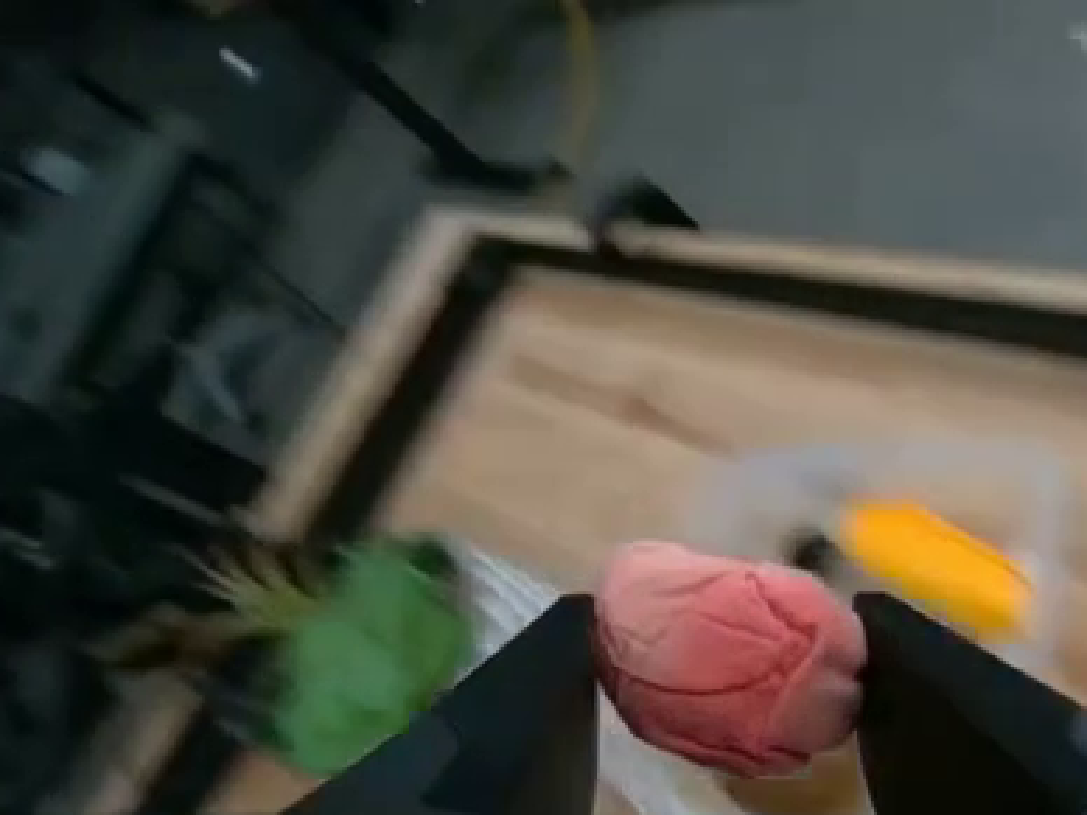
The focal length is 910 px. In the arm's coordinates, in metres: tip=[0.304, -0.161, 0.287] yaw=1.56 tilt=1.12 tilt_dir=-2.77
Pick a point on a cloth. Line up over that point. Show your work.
Cloth: at (729, 639)
Where the gripper would land: (738, 631)
Gap right in the picture ≈ 0.005 m
Gap up in the picture ≈ -0.007 m
Picture right, in the arm's axes = (cos(yaw), sin(yaw)) = (cos(1.56), sin(1.56)) = (0.011, 1.000)
Picture up, in the arm's axes = (-sin(yaw), cos(yaw)) = (-1.000, 0.011)
Move = gap right * picture right + gap up * picture up = 0.005 * (0.011, 1.000) + (-0.007) * (-1.000, 0.011) = (0.007, 0.005) m
New position = tip + move = (0.304, -0.161) + (0.007, 0.005) = (0.311, -0.156) m
Length of the move = sqrt(0.007^2 + 0.005^2) = 0.009 m
Lined up already (within 0.02 m)? 0.009 < 0.02, so yes
